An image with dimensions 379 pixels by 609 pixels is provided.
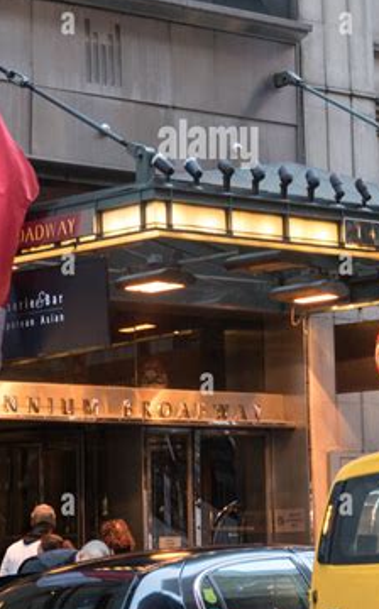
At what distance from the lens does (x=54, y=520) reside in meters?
19.2

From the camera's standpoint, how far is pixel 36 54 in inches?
753

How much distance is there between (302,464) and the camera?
2150 centimetres

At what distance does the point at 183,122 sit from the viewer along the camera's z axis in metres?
20.2

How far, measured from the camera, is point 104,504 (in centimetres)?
2070

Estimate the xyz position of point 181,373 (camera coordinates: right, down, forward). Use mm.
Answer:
(-85, 763, 21308)

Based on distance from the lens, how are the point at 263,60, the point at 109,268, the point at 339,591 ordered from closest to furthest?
the point at 339,591, the point at 109,268, the point at 263,60

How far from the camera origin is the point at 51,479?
20.2 m

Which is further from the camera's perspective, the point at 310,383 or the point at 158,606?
the point at 310,383

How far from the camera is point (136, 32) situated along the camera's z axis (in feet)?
65.3

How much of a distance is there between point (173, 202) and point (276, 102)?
5.80 meters

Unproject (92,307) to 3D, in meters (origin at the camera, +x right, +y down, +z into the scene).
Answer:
(-0.83, 0.02, 16.21)

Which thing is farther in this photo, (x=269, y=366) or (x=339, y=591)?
(x=269, y=366)

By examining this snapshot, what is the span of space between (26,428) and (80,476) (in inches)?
37.1

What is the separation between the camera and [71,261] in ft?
53.9

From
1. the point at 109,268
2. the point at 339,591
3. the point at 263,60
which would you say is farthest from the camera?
the point at 263,60

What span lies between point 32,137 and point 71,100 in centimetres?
63

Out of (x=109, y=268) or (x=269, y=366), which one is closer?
(x=109, y=268)

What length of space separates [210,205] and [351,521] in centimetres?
509

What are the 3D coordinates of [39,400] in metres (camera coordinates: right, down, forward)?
(-1.55, 0.99, 19.77)

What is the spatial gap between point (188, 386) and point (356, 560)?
402 inches

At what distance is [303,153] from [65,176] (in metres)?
3.11

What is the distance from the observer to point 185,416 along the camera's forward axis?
21133 mm
